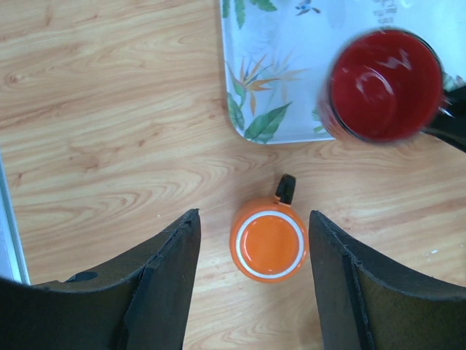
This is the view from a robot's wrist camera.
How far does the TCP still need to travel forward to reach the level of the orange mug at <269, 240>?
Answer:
around 7.4 cm
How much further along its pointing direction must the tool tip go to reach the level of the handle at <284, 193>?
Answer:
around 12.2 cm
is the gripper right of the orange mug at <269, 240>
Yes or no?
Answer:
no
